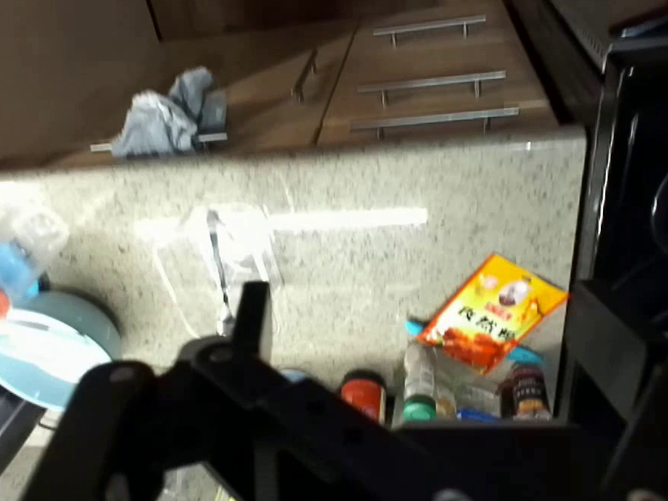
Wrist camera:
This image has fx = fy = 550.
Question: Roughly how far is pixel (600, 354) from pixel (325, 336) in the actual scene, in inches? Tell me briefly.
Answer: The Euclidean distance from pixel (600, 354) to pixel (325, 336) measures 26.6 inches.

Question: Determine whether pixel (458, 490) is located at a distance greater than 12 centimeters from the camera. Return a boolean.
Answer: False

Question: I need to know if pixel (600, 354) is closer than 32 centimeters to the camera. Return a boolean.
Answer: True

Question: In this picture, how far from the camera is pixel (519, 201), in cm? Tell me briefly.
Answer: Looking through the camera, pixel (519, 201) is about 62.8 centimeters away.

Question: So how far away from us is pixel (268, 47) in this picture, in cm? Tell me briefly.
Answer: From the lens, pixel (268, 47) is about 114.0 centimeters away.

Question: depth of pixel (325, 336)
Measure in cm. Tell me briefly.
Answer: Pixel (325, 336) is at a depth of 80.7 centimeters.

